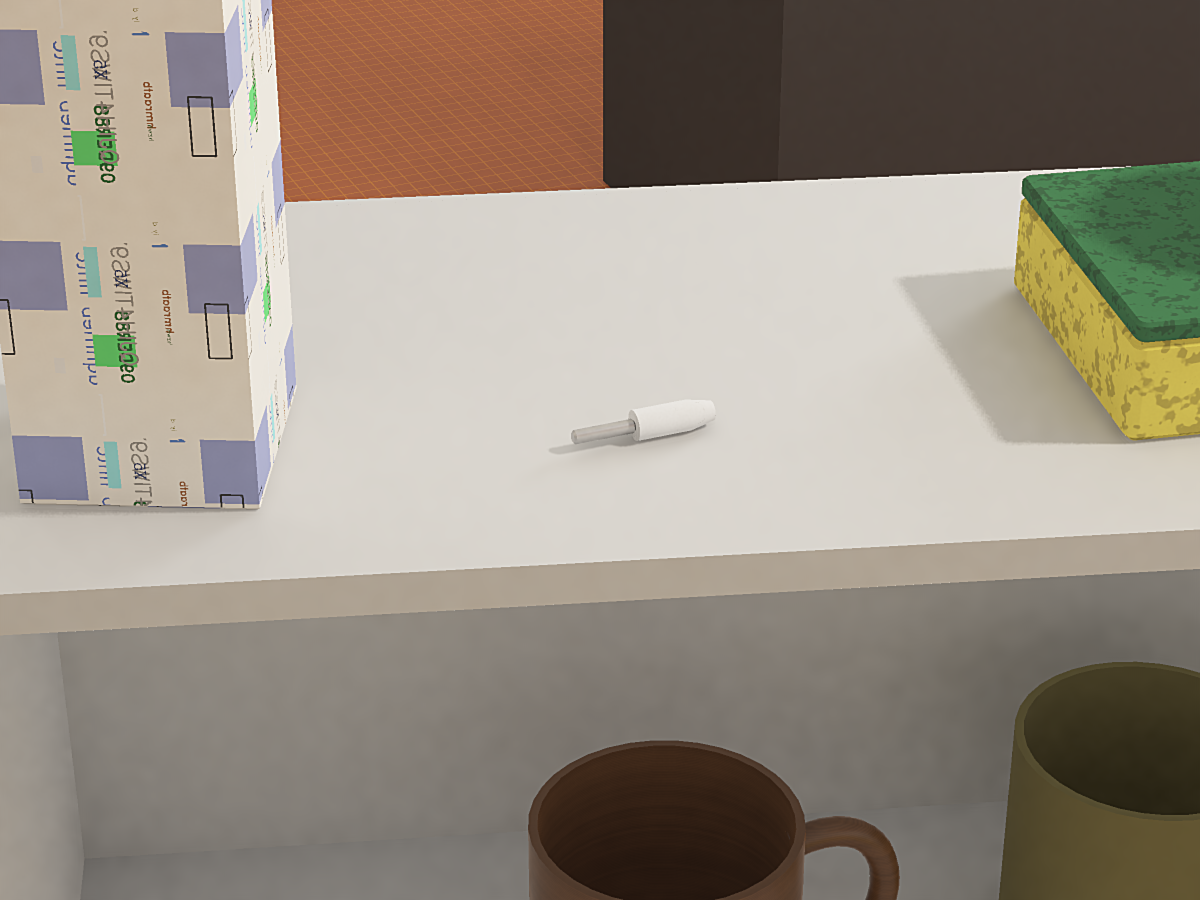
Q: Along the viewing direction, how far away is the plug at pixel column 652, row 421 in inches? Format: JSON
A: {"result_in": 28.9}
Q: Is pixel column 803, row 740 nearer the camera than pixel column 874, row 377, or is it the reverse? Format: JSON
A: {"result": "pixel column 874, row 377"}
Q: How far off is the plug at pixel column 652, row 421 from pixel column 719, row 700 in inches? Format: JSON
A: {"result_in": 10.7}
